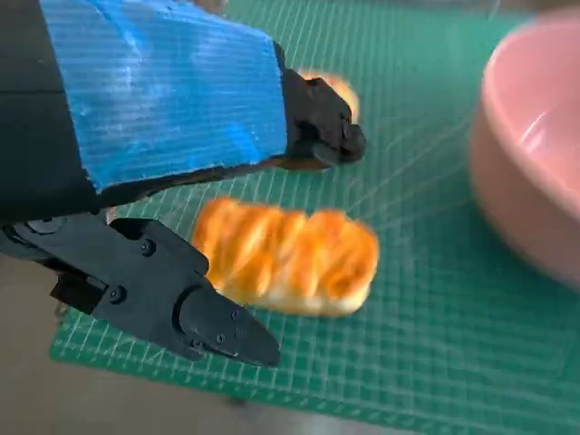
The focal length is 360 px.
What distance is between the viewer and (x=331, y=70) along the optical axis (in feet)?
1.121

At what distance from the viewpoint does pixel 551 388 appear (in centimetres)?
19.8

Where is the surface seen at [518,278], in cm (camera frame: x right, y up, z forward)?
(15.2, -3.9, 23.3)

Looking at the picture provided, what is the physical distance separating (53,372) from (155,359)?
58 millimetres

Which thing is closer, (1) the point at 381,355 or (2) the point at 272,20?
(1) the point at 381,355

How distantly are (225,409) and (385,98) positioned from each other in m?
0.279

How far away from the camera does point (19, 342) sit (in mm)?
206

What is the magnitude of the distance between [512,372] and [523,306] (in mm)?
43

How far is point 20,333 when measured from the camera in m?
0.208

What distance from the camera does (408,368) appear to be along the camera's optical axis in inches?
7.95

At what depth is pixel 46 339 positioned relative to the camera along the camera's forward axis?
0.680 feet

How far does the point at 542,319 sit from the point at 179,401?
22.2cm

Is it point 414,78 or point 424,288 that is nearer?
point 424,288

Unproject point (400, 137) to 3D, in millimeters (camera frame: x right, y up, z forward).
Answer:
(93, 69, 297)

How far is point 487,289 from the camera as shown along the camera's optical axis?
22.8 centimetres

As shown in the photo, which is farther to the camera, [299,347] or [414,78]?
[414,78]

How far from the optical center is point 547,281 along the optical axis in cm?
23.2

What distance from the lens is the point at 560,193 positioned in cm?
15.1

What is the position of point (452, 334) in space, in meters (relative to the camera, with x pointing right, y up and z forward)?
(0.099, -0.069, 0.213)

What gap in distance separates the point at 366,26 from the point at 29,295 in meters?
0.390

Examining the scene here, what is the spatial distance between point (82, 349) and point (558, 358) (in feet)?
0.906
